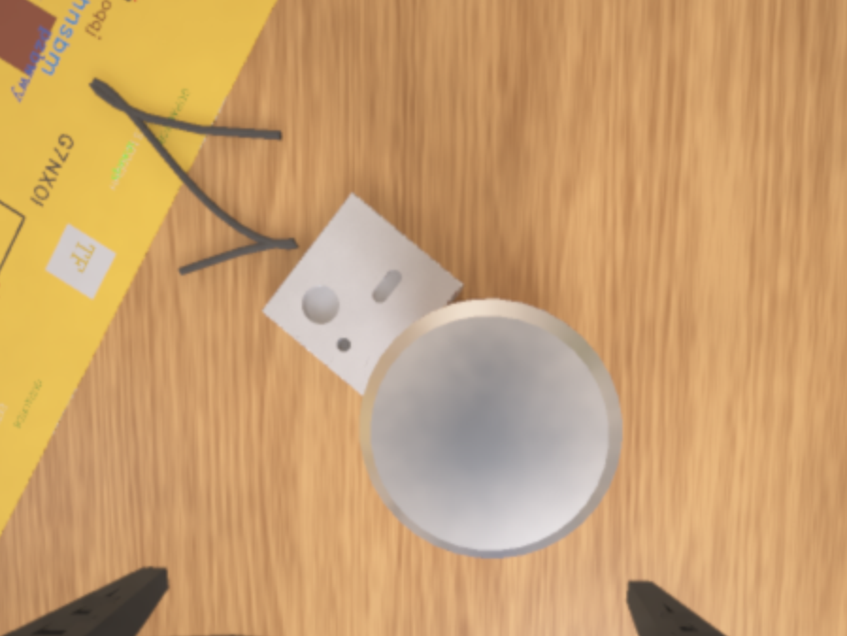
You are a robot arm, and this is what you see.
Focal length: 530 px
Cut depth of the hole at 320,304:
0.6 cm
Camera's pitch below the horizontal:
81°
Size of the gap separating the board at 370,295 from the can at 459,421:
0.6 cm
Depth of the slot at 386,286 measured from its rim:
0.4 cm
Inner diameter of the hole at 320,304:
1.8 cm
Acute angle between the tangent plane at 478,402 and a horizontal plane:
0°
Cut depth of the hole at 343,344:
0.6 cm
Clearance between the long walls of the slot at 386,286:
0.7 cm
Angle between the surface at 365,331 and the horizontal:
0°
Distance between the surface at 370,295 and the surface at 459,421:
12.5 cm
